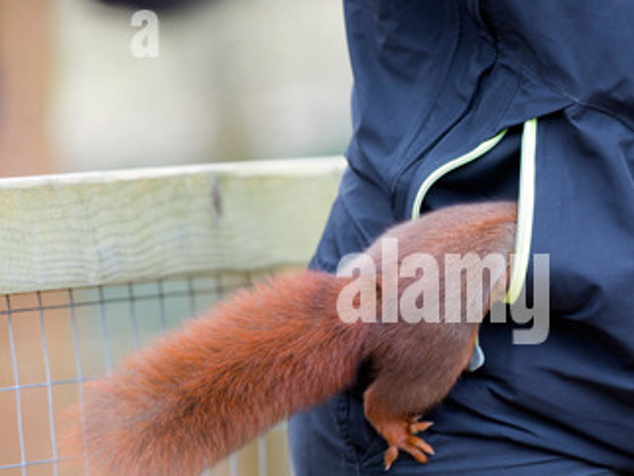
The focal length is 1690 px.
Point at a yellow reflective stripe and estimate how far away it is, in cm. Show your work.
Location: (524, 213)
Edges: (514, 301), (532, 119)
Span in pixels = √((532 - 514)² + (301 - 119)²) = 183 px
True span ≈ 12.1 cm
Depth = focal length × true span / span in pixels = 1690 × 12.1 / 183 = 111.7 cm
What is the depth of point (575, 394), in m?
1.15
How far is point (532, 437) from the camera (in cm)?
115.6
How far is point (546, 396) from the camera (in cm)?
114.7
